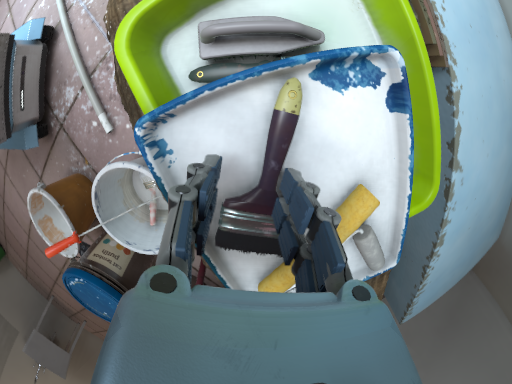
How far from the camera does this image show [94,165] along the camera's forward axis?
619 mm

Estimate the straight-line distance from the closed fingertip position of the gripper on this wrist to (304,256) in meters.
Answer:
0.06

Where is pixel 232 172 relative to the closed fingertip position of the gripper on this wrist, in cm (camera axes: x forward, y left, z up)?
(7.2, 2.1, 2.7)

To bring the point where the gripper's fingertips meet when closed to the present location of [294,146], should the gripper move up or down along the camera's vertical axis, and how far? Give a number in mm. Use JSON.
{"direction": "up", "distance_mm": 55}

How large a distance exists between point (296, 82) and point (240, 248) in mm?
205

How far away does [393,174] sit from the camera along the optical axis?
0.755ft

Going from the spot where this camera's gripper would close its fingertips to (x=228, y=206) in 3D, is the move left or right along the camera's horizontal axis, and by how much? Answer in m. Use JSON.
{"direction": "left", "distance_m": 0.026}

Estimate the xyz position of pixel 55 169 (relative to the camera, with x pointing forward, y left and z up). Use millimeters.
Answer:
(602, 960, 108)

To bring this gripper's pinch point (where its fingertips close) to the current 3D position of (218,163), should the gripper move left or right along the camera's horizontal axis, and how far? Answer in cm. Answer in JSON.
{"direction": "left", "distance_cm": 2.1}

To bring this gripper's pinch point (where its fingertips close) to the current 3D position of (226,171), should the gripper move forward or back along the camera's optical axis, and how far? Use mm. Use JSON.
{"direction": "forward", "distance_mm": 71}

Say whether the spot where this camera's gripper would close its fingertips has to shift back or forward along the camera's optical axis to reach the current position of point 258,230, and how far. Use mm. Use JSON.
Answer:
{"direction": "forward", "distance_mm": 88}

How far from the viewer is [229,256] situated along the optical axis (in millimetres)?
280

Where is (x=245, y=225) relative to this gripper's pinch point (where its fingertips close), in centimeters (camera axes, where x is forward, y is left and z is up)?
(8.4, 0.7, -3.4)

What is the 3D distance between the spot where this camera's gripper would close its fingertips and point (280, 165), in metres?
0.07

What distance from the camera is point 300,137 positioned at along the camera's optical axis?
0.21m

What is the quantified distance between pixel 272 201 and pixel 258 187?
0.074 ft

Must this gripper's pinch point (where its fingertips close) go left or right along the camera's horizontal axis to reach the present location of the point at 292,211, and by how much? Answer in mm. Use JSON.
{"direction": "right", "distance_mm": 29}

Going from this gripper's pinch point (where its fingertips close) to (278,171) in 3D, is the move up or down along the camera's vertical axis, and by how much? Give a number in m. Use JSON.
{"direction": "up", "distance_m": 0.027}

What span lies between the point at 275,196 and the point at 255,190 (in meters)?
0.02

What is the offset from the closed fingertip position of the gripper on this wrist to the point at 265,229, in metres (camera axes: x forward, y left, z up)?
(0.088, -0.016, -0.040)
